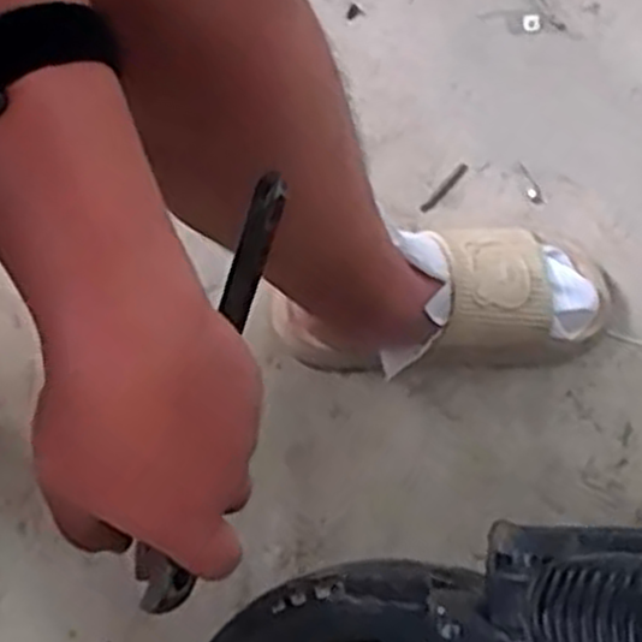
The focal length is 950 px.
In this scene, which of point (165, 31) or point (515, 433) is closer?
point (165, 31)

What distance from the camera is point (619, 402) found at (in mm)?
810

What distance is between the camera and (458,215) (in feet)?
2.865

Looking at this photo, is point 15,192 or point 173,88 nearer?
point 15,192

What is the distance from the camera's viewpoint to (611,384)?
0.815 metres

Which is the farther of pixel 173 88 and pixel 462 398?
pixel 462 398

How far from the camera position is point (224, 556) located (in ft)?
1.364

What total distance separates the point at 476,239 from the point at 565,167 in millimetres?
151

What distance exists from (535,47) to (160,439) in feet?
2.358

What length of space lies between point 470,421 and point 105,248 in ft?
1.753

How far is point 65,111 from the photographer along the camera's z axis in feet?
1.063

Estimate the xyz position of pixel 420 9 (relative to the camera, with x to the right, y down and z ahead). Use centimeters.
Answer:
(10.0, -31.5, 94.2)

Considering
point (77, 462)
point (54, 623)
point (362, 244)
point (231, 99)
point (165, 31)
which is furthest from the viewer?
point (54, 623)

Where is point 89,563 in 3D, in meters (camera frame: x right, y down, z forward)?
(-0.188, 0.196, 0.806)

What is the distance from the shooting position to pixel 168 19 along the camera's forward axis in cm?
40.1

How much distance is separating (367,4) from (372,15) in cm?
1.6

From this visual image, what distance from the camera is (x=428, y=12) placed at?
3.091 ft

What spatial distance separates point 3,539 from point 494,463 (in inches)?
16.05

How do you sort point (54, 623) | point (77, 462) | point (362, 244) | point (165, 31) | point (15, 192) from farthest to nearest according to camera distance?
point (54, 623)
point (362, 244)
point (165, 31)
point (77, 462)
point (15, 192)

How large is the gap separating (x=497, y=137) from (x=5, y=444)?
0.520 meters

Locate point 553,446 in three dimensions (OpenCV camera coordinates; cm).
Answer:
(19.6, 10.5, 80.0)

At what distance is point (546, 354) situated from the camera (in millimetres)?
808

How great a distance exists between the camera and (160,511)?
14.46 inches
